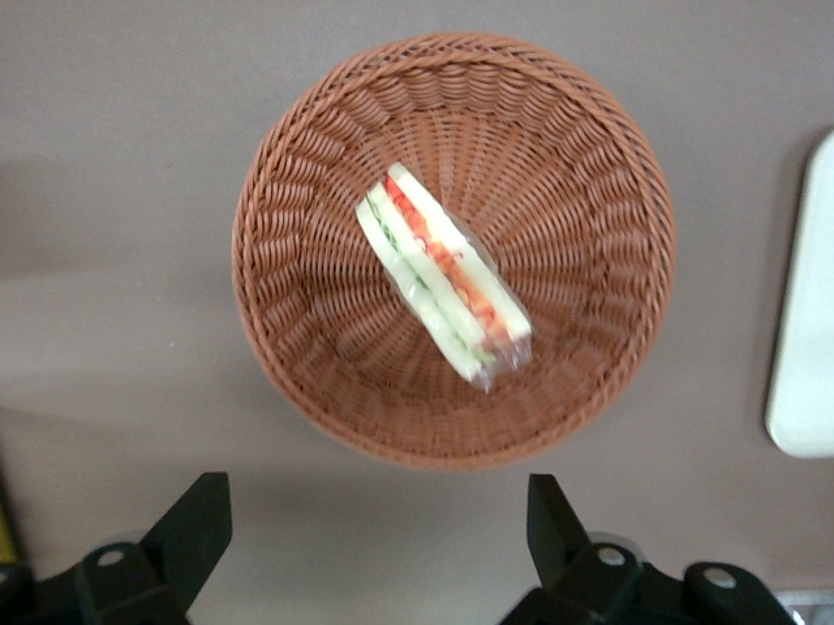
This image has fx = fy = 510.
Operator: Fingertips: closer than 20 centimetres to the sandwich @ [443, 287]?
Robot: yep
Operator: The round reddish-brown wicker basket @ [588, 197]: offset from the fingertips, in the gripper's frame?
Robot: 13.3 centimetres right, then 10.5 centimetres up, then 21.6 centimetres forward
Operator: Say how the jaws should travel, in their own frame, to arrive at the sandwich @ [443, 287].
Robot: 2.6 centimetres right, then 4.9 centimetres up, then 13.9 centimetres forward
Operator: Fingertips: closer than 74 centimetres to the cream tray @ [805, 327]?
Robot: yep
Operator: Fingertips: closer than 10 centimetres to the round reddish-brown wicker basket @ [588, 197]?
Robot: nope
